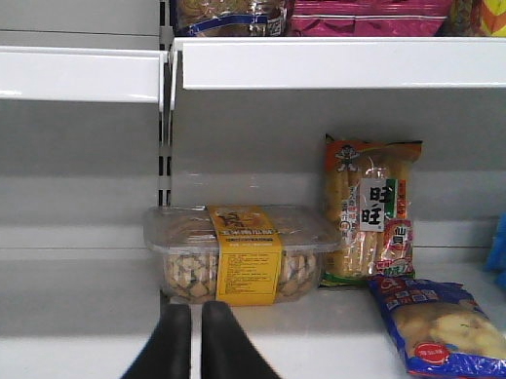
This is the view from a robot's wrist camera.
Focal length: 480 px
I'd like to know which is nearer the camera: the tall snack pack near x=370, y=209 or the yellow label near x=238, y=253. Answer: Pretty sure it's the yellow label.
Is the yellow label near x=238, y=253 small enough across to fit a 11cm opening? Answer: yes
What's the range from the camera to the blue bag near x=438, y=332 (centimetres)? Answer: Approximately 49.0cm.
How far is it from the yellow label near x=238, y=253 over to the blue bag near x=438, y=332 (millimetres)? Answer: 217mm or so.
